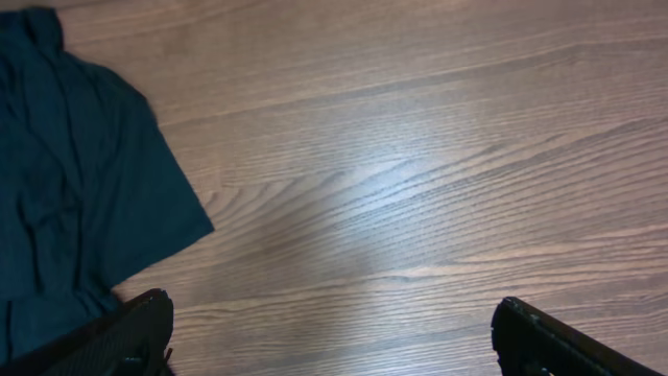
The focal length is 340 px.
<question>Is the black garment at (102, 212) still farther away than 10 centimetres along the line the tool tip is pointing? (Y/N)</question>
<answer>Y</answer>
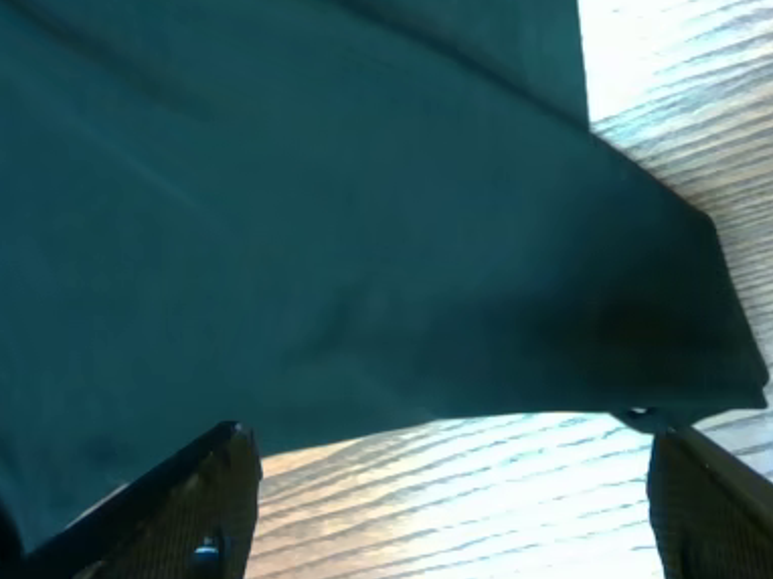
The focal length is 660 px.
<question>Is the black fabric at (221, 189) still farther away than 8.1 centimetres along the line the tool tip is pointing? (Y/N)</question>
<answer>Y</answer>
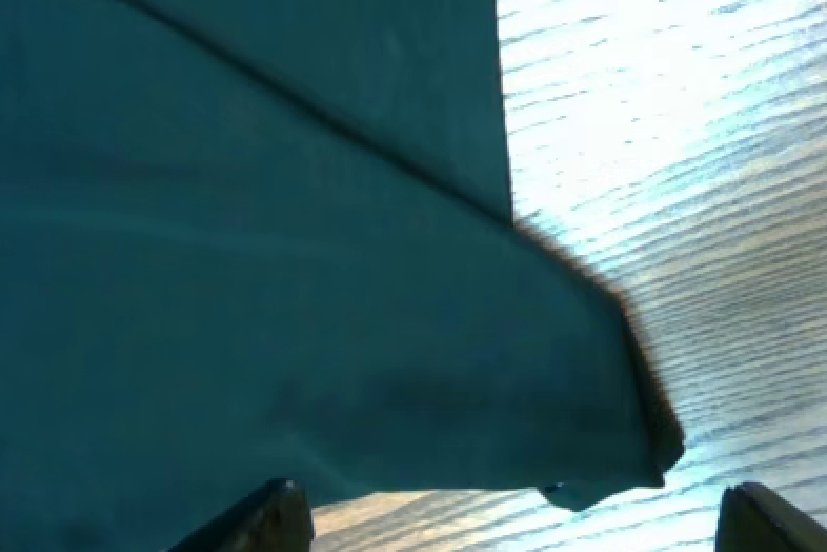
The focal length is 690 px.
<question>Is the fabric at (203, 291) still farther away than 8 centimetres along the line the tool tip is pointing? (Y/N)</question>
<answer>Y</answer>
